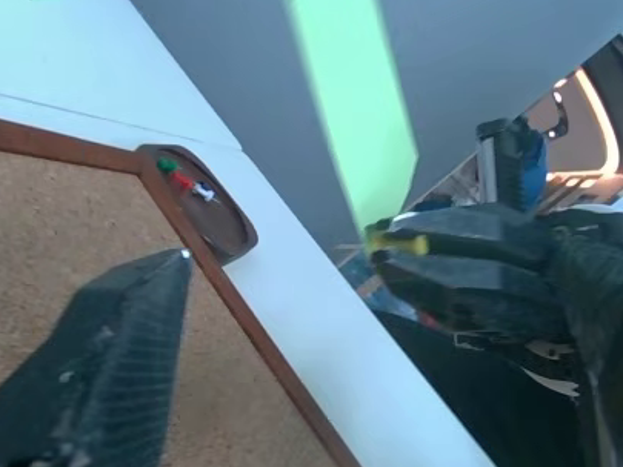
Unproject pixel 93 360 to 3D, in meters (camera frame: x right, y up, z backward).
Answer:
(-0.024, -0.014, -0.066)

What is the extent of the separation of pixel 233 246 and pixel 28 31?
0.632ft

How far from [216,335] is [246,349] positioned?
2.1 centimetres

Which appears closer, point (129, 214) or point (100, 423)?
point (100, 423)

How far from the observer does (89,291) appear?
8.2 cm

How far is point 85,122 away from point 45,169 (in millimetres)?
110

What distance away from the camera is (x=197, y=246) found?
0.33 metres

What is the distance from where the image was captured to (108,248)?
0.850 ft

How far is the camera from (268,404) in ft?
0.90

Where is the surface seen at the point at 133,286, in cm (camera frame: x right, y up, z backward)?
(-2.4, -0.7, -8.2)

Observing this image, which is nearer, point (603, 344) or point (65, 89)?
point (603, 344)

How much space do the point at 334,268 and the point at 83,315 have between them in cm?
49.6

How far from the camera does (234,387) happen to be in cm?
26.2

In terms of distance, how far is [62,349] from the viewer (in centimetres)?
6.9

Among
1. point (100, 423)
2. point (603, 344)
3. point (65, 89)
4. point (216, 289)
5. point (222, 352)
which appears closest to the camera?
point (100, 423)

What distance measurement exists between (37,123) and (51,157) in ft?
0.17

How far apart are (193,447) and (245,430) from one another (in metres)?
0.04

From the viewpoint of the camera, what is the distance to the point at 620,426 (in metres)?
0.08

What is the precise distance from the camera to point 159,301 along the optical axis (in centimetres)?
8.8

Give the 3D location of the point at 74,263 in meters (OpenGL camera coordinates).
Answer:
(-0.091, -0.011, -0.231)

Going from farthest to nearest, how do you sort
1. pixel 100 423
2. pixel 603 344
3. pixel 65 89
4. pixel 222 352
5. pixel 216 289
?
pixel 65 89, pixel 216 289, pixel 222 352, pixel 603 344, pixel 100 423

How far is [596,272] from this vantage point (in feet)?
0.29
